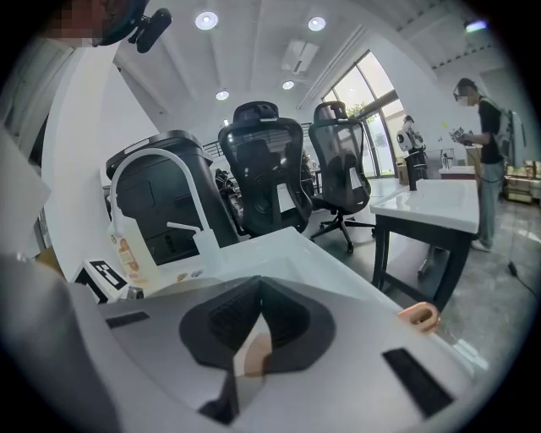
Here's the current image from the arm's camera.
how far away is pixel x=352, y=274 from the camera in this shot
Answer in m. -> roughly 0.161 m
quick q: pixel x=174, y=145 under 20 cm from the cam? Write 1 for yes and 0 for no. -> 0
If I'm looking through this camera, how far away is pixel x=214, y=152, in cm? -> roughly 453.4 cm
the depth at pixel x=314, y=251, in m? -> roughly 0.261 m
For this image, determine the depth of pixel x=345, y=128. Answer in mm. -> roughly 742 mm
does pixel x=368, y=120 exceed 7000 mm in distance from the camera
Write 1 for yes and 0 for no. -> 0
